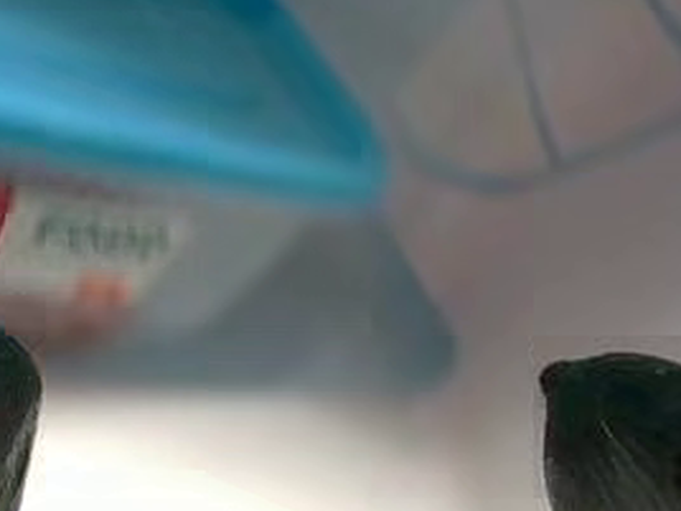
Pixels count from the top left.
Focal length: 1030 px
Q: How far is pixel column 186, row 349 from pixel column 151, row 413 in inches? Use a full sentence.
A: Measured in 3D, the distance from pixel column 186, row 349 to pixel column 151, row 413 is 1.1 inches.
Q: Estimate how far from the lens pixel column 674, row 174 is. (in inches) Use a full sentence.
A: The camera is separated from pixel column 674, row 174 by 11.4 inches.
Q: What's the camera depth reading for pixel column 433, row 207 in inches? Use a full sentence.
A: Pixel column 433, row 207 has a depth from the camera of 14.0 inches.
